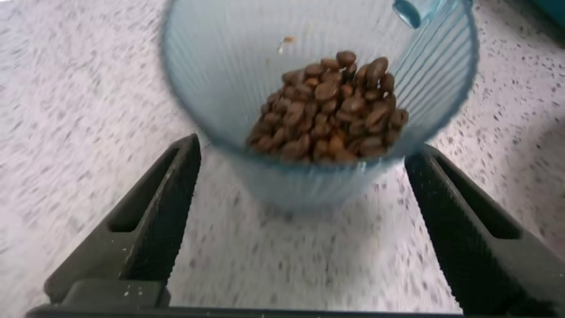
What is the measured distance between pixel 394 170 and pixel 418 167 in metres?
0.062

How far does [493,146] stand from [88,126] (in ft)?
0.849

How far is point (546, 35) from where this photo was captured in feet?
0.660

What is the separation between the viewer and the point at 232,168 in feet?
0.547

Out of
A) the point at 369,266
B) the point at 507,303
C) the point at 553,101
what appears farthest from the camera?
the point at 553,101

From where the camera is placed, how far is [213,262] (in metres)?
0.155

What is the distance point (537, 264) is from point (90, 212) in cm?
19.9

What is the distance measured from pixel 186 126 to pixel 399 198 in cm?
13.8

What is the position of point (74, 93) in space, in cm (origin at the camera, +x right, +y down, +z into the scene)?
(-14.2, -4.5, 19.8)

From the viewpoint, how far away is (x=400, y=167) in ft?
0.560

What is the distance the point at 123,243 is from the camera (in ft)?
0.228

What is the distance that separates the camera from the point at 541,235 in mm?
155

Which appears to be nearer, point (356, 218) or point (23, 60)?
point (356, 218)

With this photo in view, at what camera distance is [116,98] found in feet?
0.640

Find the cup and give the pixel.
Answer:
(319, 97)

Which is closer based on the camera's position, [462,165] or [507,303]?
[507,303]

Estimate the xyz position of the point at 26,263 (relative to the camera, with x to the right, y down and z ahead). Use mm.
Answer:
(-140, 59, 157)

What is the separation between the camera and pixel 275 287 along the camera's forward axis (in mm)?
150
